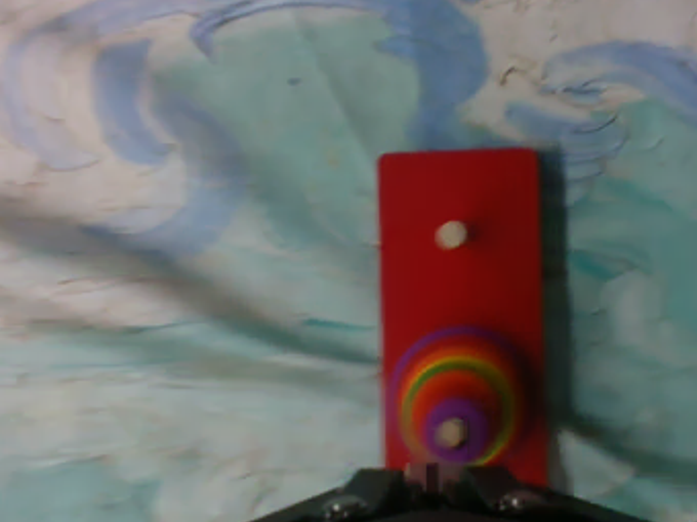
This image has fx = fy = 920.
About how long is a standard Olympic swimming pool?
50 metres
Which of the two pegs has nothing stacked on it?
The one farther from the gripper
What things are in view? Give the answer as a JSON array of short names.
["red board", "wooden pegs", "stacked colored rings", "patterned cloth", "black gripper"]
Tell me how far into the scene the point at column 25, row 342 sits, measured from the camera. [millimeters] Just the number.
367
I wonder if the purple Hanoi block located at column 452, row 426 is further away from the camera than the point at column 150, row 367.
No.
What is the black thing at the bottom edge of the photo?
It is the gripper that the camera is mounted with.
